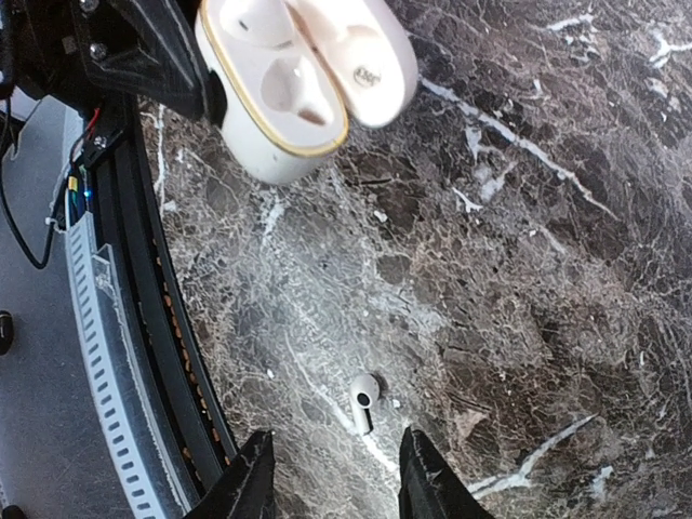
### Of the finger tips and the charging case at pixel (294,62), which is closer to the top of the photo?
The charging case at pixel (294,62).

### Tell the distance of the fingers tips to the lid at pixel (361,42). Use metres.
0.102 meters.

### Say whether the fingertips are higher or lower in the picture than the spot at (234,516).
Higher.

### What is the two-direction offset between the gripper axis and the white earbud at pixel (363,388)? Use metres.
0.012 meters to the right, 0.037 meters down.

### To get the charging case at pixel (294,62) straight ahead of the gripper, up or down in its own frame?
Up.

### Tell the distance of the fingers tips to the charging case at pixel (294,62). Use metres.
0.098 meters.

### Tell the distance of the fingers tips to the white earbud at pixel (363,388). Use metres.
0.072 meters.

